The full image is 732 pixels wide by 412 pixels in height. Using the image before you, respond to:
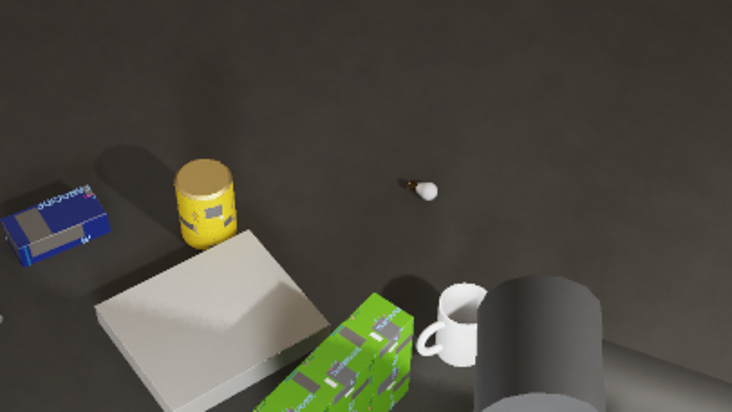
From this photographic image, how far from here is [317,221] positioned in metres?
1.784

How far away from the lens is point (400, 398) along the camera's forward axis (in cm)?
158.9

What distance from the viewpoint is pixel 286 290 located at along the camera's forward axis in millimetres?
1658

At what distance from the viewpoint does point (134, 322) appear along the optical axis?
1.620m

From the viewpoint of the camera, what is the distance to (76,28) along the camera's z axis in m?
2.038

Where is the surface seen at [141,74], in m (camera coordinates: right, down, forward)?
(-0.337, -0.197, 1.972)

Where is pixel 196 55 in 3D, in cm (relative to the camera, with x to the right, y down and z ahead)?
(-26.0, -23.2, 200.4)

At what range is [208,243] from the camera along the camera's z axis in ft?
5.670

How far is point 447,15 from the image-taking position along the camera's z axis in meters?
2.084

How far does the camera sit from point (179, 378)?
156.5 centimetres

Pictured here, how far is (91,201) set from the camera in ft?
5.737

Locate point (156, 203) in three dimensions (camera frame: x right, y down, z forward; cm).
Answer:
(-28.9, -0.3, 180.1)
